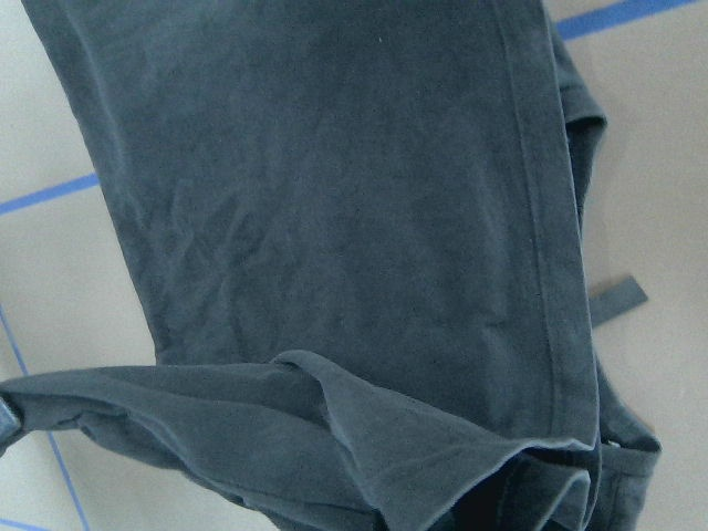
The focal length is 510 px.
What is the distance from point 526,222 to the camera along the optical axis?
0.274 meters

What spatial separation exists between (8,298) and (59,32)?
27.2 cm

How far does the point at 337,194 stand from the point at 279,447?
0.148 meters

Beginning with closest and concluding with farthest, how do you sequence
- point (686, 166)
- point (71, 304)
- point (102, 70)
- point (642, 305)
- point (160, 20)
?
point (686, 166)
point (642, 305)
point (160, 20)
point (102, 70)
point (71, 304)

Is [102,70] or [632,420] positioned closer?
[632,420]

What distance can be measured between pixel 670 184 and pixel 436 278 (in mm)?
127

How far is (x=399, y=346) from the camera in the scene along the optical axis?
0.315 meters

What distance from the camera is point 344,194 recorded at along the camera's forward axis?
311 millimetres

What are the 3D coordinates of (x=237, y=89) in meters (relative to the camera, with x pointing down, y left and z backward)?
(-0.112, 0.075, -0.327)

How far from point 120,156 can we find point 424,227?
9.45 inches

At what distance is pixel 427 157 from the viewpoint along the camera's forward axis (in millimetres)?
286

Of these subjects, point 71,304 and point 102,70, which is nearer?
point 102,70

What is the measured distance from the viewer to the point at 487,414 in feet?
0.969

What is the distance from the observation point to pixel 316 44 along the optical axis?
0.297 m

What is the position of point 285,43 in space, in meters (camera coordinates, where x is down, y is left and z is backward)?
(-0.131, 0.041, -0.305)

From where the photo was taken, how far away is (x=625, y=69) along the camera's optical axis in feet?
0.796

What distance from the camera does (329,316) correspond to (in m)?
0.337

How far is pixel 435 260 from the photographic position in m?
0.297

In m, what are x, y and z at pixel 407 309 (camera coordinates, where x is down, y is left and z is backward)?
(0.028, -0.032, -0.311)

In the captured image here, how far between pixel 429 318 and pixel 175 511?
34.5 cm

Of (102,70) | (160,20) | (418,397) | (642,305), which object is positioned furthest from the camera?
(102,70)

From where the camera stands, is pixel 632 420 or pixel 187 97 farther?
pixel 187 97

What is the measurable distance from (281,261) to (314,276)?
2.7 centimetres
